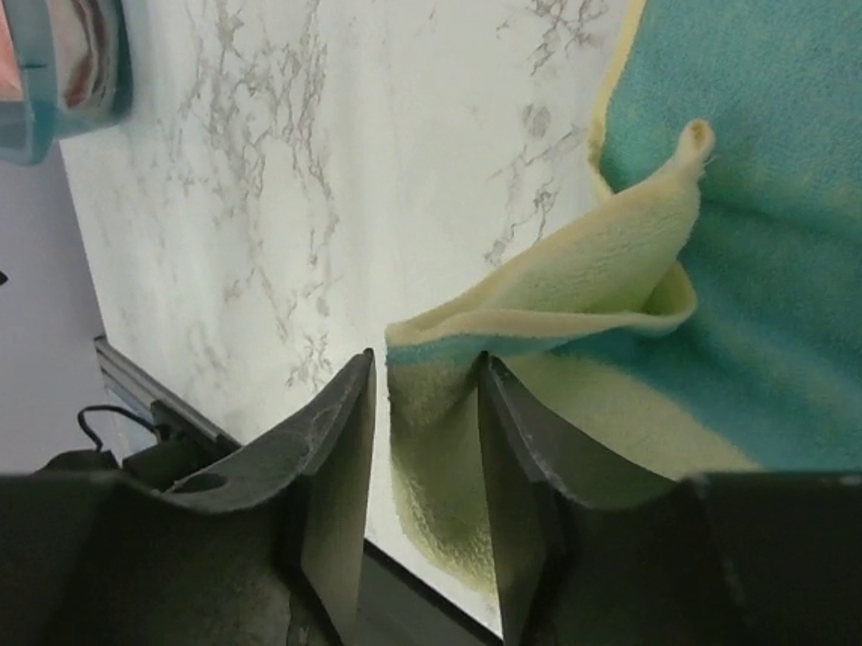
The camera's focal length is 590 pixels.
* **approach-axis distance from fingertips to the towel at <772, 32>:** 7.7 cm
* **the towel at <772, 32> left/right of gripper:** right
